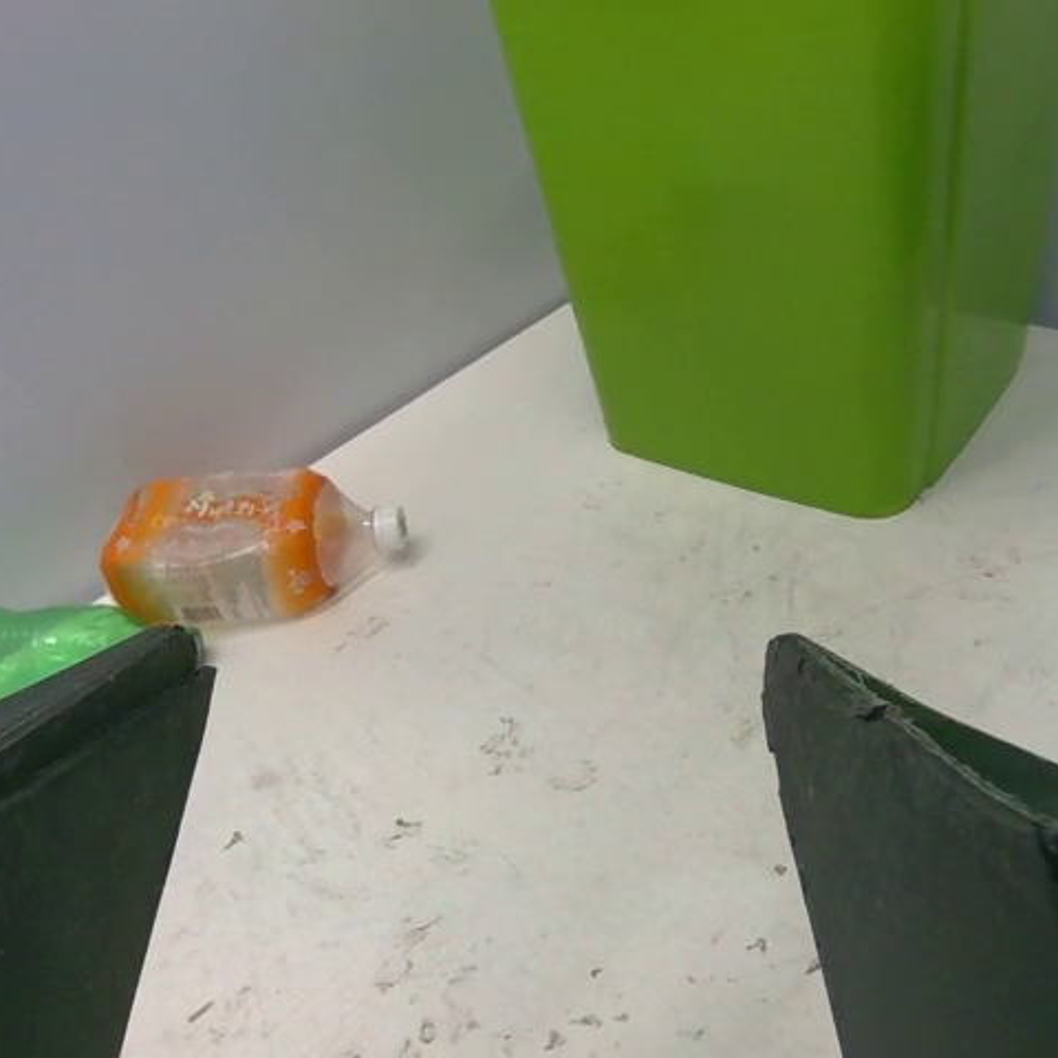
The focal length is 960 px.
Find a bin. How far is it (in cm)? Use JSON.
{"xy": [774, 221], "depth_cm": 48.6}
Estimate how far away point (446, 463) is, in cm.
74.3
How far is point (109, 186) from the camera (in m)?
0.618
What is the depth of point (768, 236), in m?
0.496
